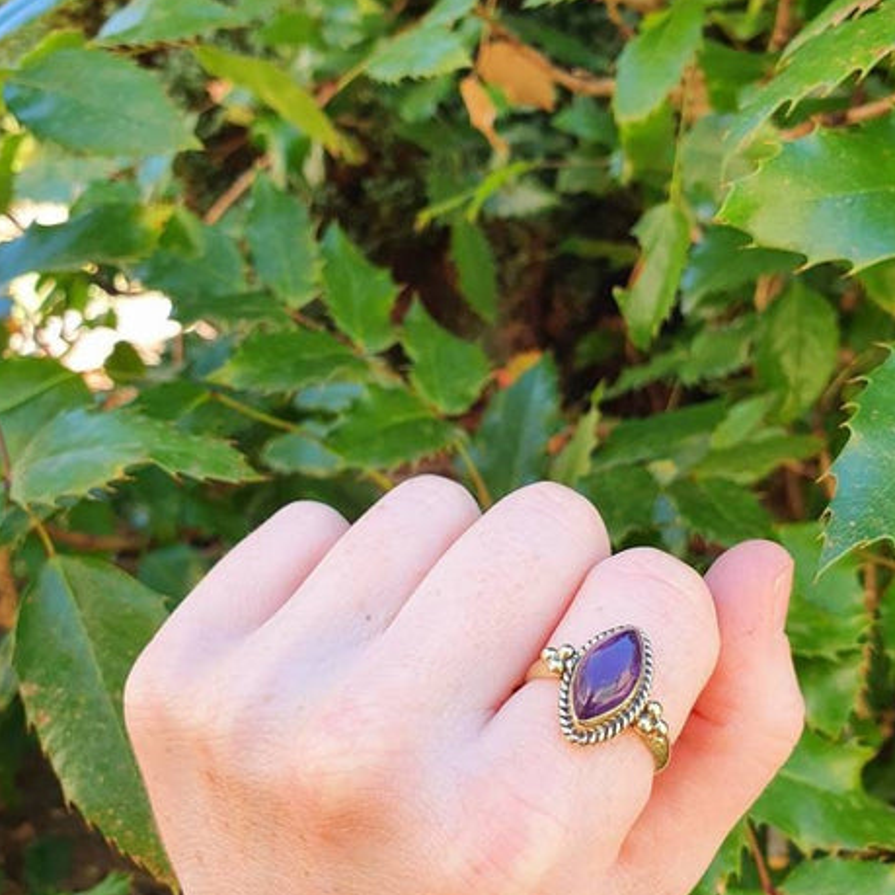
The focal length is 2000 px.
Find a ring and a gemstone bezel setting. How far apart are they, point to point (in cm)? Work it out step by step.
Ring: pixel (607, 691), depth ≈ 25.6 cm
Gemstone bezel setting: pixel (613, 714), depth ≈ 25.6 cm
Gap across the image ≈ 0.3 cm
Depth gap = 25.6 - 25.6 = 0.0 cm
Straight-line distance = sqrt(gap across the image^2 + depth gap^2) = sqrt(0.3^2 + 0.0^2) = 0.3 cm
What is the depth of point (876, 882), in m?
0.35
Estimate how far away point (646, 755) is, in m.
0.26
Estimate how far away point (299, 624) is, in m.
0.28
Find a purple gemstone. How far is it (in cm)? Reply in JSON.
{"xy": [607, 675], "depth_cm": 25.8}
